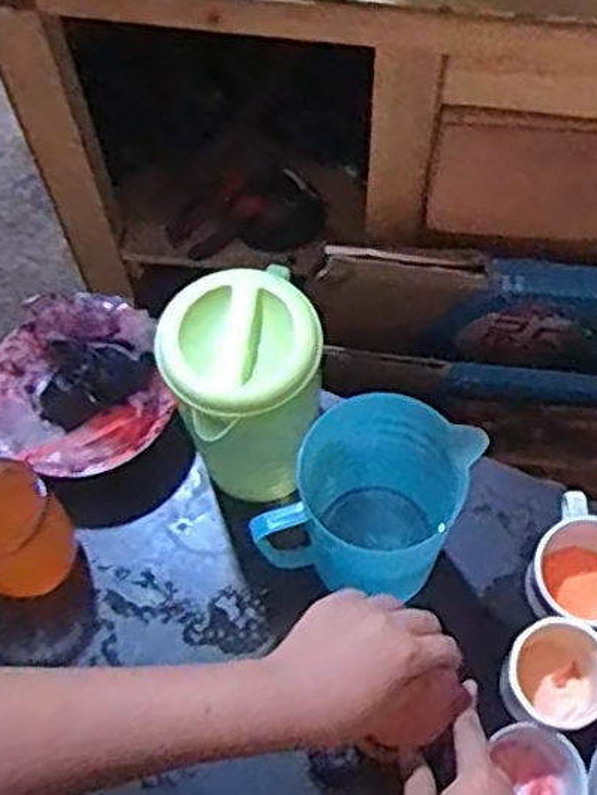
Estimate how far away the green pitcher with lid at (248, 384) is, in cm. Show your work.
Edge pixels: (237, 268), (239, 500)
True size ≈ 17.7 cm
Size in pixels = √((239 - 237)² + (500 - 268)²) = 232 px
Focal length ≈ 930 px
Distance = focal length × true size / size in pixels = 930 × 17.7 / 232 = 71.0 cm
